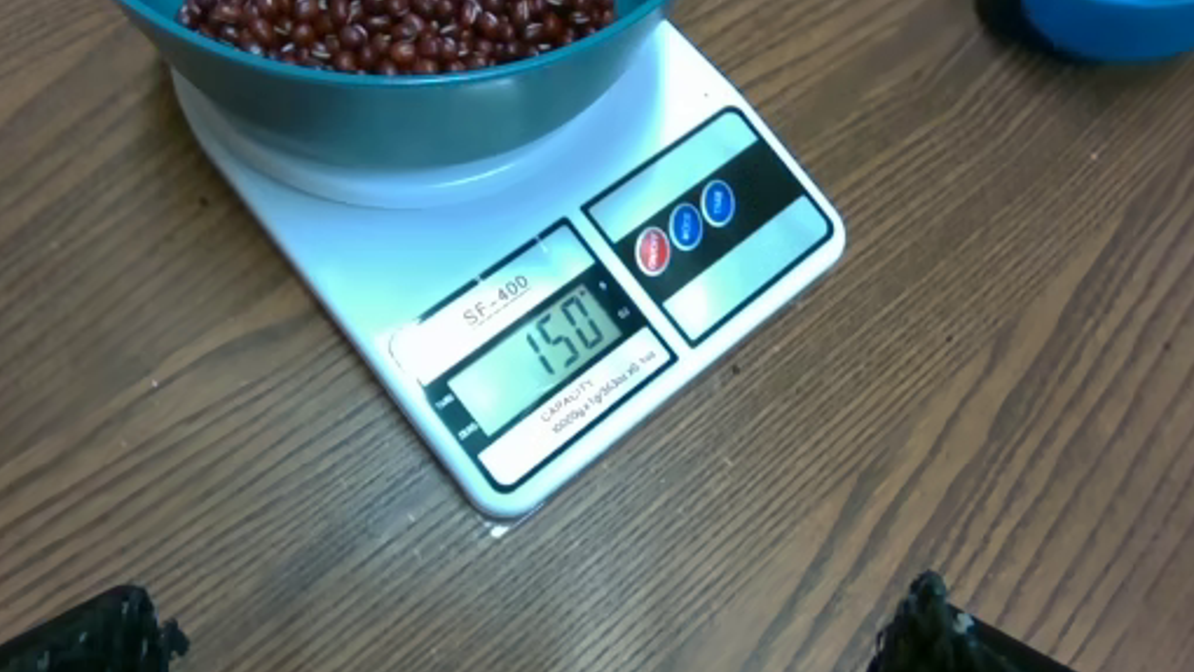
Before I do anything, I need to know how wide the display located at (x=567, y=333) is. Round it.
2 centimeters
How long is it, the display located at (x=567, y=333)?
(A) 5 centimeters
(B) 9 centimeters
(C) 3 centimeters
A
